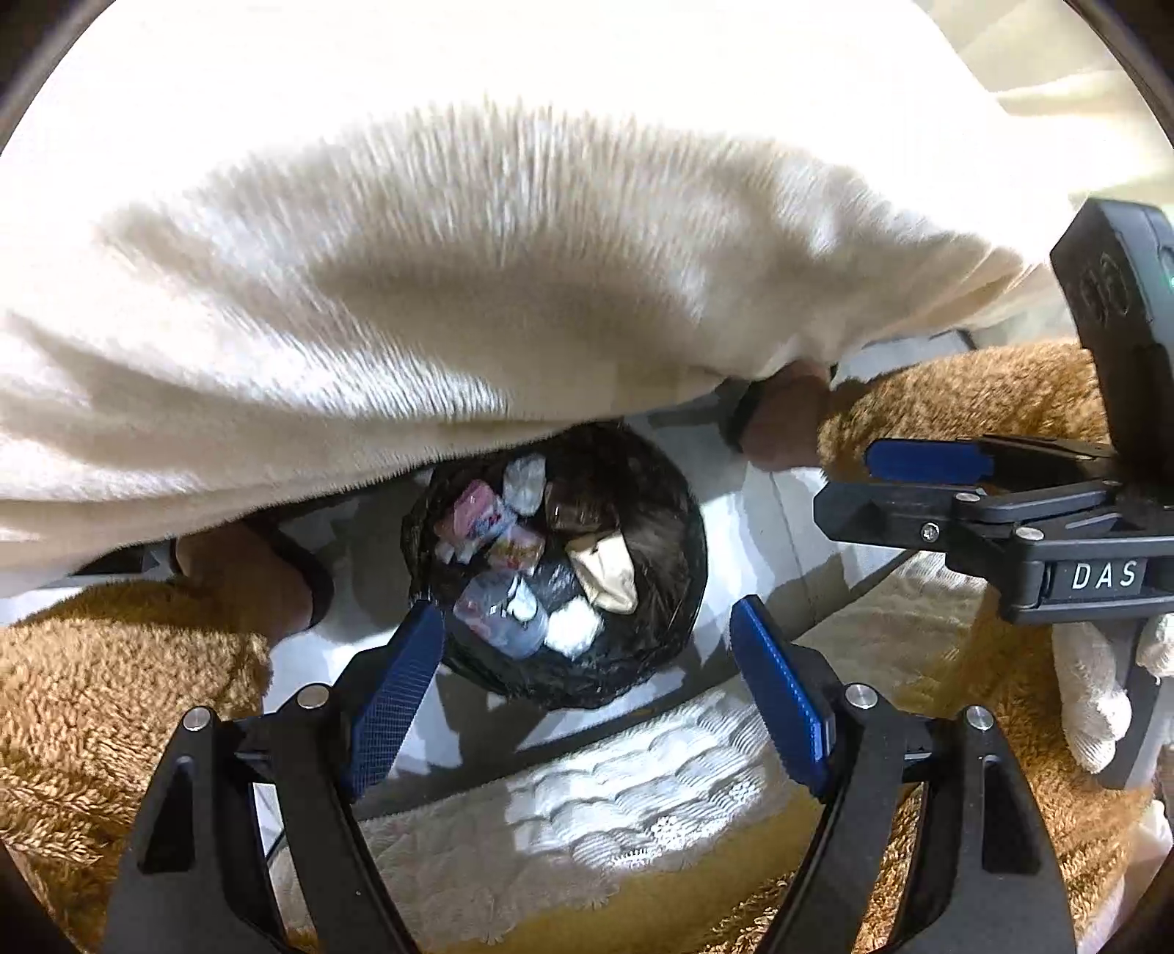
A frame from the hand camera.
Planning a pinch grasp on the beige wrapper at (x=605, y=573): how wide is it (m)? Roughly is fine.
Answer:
0.06 metres or so.
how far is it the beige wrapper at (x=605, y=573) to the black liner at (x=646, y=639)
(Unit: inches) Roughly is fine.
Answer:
roughly 3 inches
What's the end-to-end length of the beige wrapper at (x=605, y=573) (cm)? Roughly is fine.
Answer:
around 8 centimetres
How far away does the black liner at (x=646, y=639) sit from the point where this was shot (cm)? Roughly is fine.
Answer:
Its depth is about 39 centimetres.
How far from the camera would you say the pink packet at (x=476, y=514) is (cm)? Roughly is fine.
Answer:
It's 42 centimetres away.
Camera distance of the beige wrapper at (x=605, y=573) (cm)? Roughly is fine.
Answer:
Depth: 45 centimetres.
